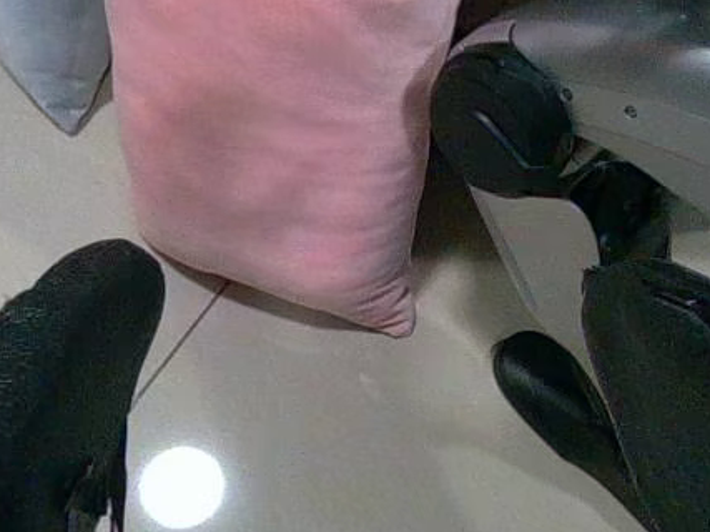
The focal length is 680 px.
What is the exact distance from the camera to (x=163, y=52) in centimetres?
43.1

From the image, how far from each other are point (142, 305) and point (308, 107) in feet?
1.08

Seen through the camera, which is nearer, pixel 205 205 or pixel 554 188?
pixel 554 188

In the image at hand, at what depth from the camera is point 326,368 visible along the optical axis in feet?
2.04

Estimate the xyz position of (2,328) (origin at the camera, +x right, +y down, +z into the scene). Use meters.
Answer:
(-0.038, 0.007, 0.071)

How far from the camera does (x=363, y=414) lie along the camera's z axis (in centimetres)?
61.0

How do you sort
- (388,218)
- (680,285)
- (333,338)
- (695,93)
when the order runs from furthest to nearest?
(333,338) → (388,218) → (695,93) → (680,285)

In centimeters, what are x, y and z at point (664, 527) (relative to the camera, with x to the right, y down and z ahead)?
(3.8, 3.2, 8.7)

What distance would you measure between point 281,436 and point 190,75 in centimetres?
32.2

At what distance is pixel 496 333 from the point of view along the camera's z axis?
651mm

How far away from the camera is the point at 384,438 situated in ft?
1.99

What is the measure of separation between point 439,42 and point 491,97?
5.7 cm

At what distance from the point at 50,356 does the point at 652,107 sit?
29.6 cm

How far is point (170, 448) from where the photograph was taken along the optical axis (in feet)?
1.92

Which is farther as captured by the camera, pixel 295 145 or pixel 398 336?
pixel 398 336

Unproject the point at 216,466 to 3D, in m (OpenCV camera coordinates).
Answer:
(-0.117, 0.170, 0.583)

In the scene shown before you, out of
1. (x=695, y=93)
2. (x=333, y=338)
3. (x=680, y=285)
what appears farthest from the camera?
(x=333, y=338)

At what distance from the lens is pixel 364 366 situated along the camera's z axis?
2.052 ft

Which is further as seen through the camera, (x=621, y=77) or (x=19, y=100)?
(x=19, y=100)

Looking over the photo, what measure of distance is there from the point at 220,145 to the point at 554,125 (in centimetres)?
22.3

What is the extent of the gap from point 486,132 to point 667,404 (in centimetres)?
29.4

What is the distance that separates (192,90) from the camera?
1.432ft

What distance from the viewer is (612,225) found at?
0.39 m
